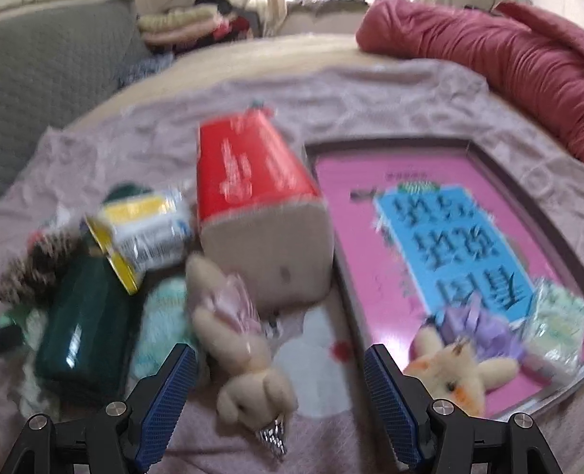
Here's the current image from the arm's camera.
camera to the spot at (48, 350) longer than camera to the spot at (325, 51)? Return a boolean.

false

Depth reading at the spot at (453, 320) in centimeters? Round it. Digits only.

16

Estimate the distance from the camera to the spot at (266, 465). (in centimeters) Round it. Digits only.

13

